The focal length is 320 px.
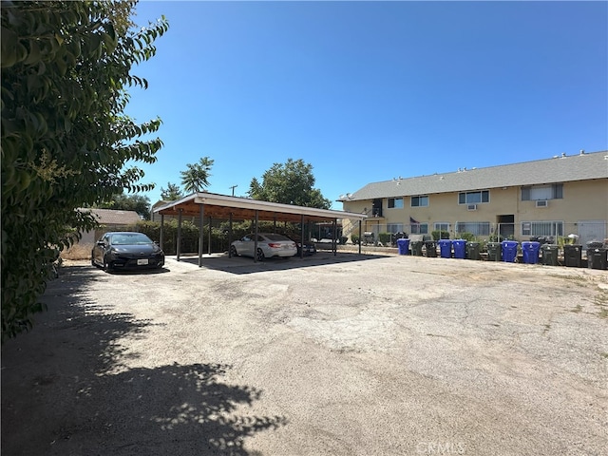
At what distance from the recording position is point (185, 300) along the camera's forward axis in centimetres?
697

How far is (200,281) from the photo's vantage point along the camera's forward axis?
31.2 feet

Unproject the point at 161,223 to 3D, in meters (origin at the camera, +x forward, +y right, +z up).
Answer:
(17.17, -7.58, 0.23)

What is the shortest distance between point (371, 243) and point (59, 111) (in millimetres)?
30442

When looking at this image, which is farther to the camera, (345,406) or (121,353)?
(121,353)

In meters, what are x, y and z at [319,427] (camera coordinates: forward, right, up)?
(2.63, 0.13, -1.64)

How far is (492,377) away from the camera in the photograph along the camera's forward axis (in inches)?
141

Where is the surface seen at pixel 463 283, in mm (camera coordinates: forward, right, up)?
(10164, 5027, -1756)

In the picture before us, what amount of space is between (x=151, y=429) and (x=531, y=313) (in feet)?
22.7

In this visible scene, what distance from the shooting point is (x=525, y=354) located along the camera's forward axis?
4.25m

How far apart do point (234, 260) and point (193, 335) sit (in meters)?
10.8

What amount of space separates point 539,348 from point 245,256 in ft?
46.3

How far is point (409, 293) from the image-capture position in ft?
27.3

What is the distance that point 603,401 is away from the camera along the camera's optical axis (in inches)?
123

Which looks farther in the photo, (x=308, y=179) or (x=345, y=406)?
(x=308, y=179)

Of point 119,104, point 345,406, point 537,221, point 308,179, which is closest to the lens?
point 345,406

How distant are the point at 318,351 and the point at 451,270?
11.4 m

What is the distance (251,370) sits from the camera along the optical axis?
143 inches

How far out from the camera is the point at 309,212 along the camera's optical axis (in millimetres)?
17125

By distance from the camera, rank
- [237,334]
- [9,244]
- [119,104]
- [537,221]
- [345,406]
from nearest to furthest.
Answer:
[9,244] → [345,406] → [119,104] → [237,334] → [537,221]

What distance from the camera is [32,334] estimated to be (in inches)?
183

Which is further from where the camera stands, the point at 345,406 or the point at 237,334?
the point at 237,334

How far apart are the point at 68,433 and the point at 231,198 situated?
10.6m
